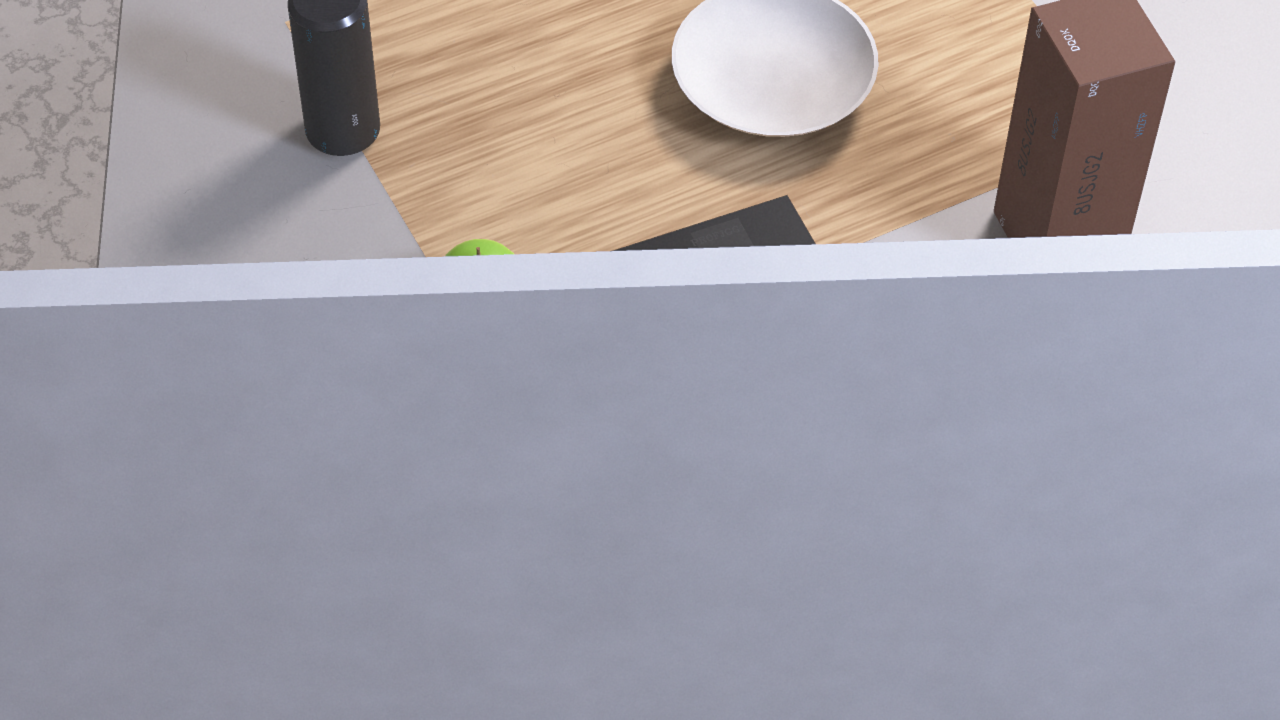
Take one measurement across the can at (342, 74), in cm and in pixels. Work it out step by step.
True size ≈ 5.1 cm
Edge pixels: (298, 79), (374, 72)
Size in the image = √((374 − 298)² + (79 − 72)²) = 76 px
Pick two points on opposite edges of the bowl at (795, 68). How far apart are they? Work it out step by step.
True size ≈ 14.5 cm
Edge pixels: (673, 68), (877, 68)
Size in the image = 877 − 673 = 204 px
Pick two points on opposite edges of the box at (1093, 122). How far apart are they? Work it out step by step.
True size ≈ 9.6 cm
Edge pixels: (1013, 108), (1156, 134)
Size in the image = √((1156 − 1013)² + (134 − 108)²) = 145 px
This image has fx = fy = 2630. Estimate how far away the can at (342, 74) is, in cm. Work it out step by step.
Depth = focal length × true size ÷ size in the image = 2630 × 5.1 ÷ 76 = 176.5 cm
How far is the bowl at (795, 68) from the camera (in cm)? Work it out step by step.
Depth = focal length × true size ÷ size in the image = 2630 × 14.5 ÷ 204 = 186.9 cm
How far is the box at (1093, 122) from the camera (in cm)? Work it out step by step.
Depth = focal length × true size ÷ size in the image = 2630 × 9.6 ÷ 145 = 174.1 cm
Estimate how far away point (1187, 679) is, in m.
1.439
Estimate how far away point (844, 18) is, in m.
1.895
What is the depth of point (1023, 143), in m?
1.733
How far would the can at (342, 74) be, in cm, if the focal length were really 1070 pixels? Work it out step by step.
Depth = focal length × true size ÷ size in the image = 1070 × 5.1 ÷ 76 = 71.8 cm
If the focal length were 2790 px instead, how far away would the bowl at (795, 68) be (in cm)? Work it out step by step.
Depth = focal length × true size ÷ size in the image = 2790 × 14.5 ÷ 204 = 198.3 cm
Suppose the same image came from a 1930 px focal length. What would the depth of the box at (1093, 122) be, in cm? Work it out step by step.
Depth = focal length × true size ÷ size in the image = 1930 × 9.6 ÷ 145 = 127.8 cm
